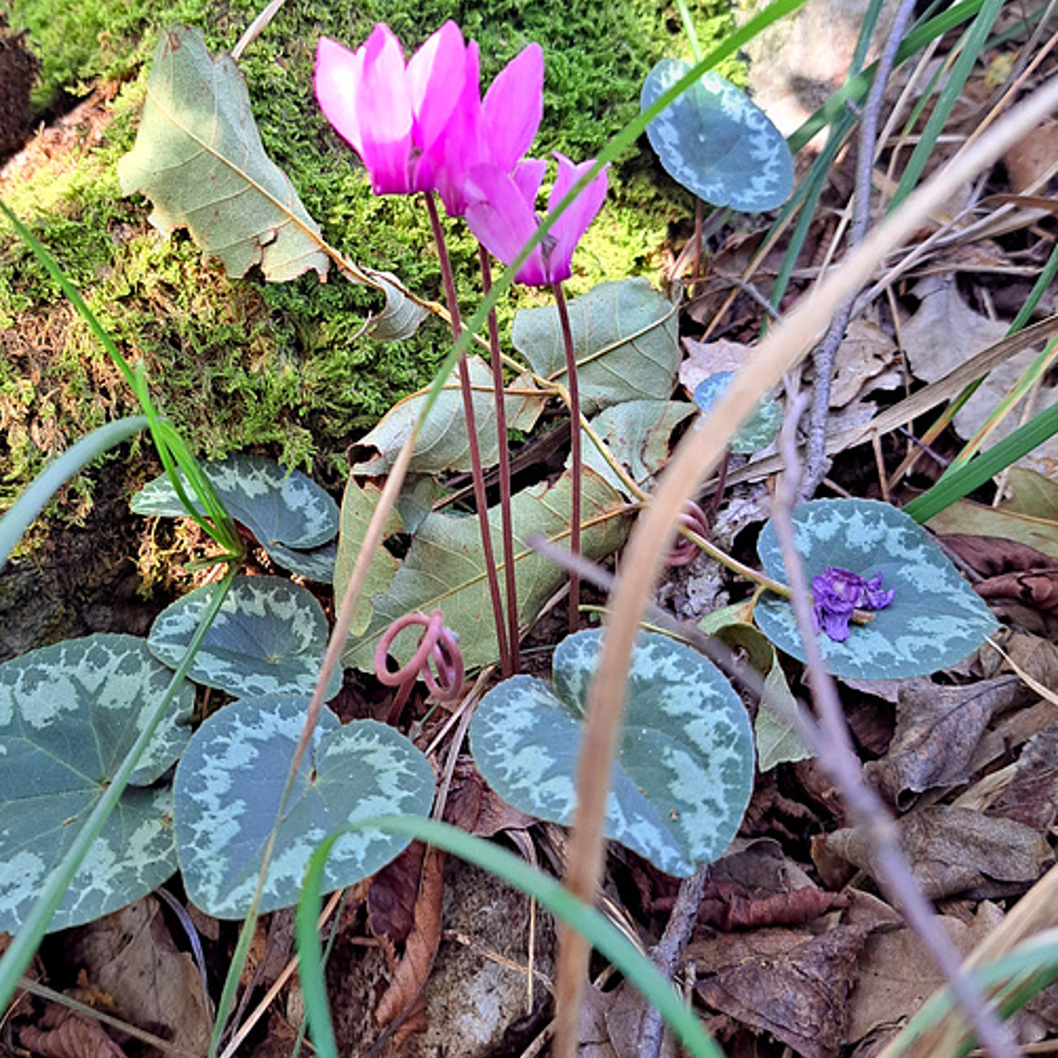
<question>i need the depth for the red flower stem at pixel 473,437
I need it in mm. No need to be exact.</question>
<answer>269</answer>
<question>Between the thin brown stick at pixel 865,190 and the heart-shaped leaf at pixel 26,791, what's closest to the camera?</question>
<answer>heart-shaped leaf</answer>
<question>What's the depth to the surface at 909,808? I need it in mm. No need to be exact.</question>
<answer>278</answer>
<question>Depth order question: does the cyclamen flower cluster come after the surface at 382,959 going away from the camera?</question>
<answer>No.</answer>
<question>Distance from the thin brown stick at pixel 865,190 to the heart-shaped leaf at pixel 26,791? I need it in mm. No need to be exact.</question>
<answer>249</answer>
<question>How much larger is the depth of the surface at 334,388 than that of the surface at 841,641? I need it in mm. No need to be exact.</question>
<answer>55</answer>
